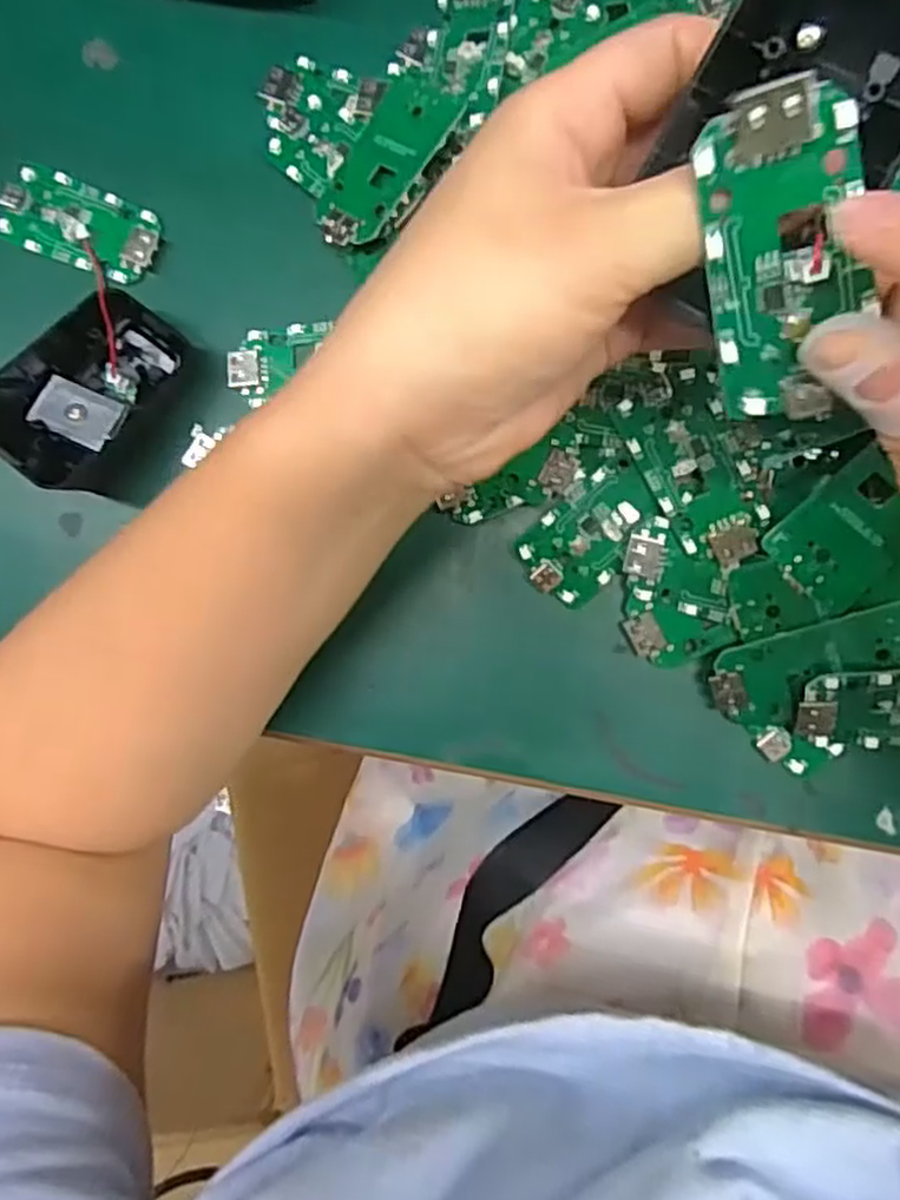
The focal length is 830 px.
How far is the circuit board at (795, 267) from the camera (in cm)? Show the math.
Edge pixels: (770, 81), (804, 421)
Real span ≈ 6.6 cm
Span in the image = √((804 - 770)² + (421 - 81)²) = 342 px
Distance = focal length × real span / span in the image = 830 × 6.6 / 342 = 16.0 cm
